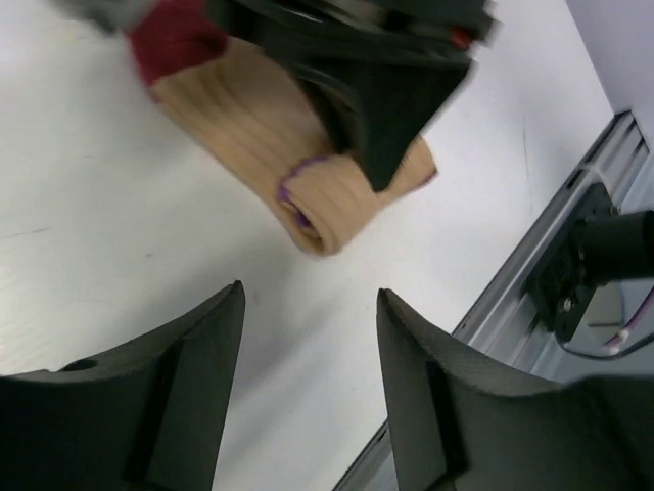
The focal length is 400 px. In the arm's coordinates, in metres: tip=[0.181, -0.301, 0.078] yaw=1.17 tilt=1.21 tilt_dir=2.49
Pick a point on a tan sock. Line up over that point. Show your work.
Tan sock: pixel (237, 101)
Going straight down, the gripper lands at: (241, 309)
Error right in the picture ≈ -0.017 m
Error up in the picture ≈ 0.106 m
Picture right, in the arm's axes = (cos(yaw), sin(yaw)) = (cos(1.17), sin(1.17)) = (0.390, 0.921)
Picture up, in the arm's axes = (-sin(yaw), cos(yaw)) = (-0.921, 0.390)
Move = error right × picture right + error up × picture up = -0.017 × (0.390, 0.921) + 0.106 × (-0.921, 0.390) = (-0.104, 0.026) m
New position = tip + move = (0.181, -0.301) + (-0.104, 0.026) = (0.077, -0.275) m
Length of the move = √((-0.104)² + 0.026²) = 0.107 m
Already lined up (within 0.02 m)? 0.107 ≥ 0.02, so no
